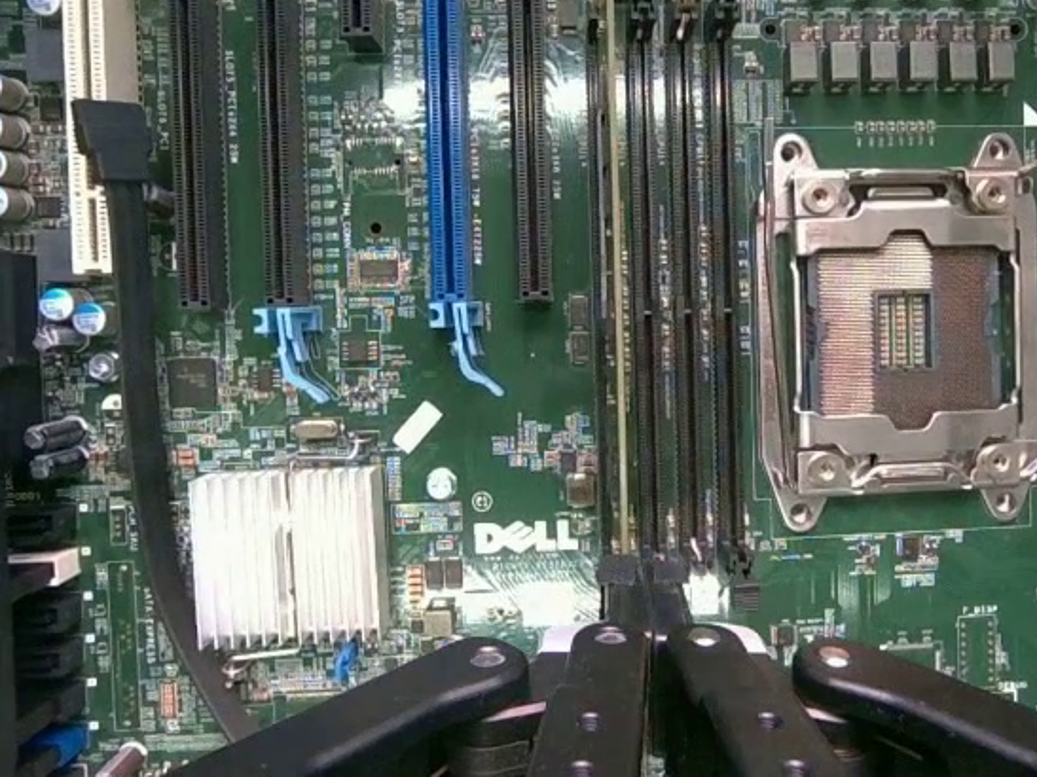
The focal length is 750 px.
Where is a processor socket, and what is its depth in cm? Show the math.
Pixel: (899, 285)
Opposite edges: (892, 170), (907, 492)
Apparent size = sqrt((907 - 892)**2 + (492 - 170)**2) = 322 px
Real size ~ 8.3 cm
Depth = focal length * real size / apparent size = 750 * 8.3 / 322 = 19.3 cm
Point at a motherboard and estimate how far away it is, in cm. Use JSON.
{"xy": [571, 216], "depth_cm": 19.1}
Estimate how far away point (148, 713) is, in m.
0.19
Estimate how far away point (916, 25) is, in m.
0.20
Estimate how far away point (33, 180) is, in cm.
18.3
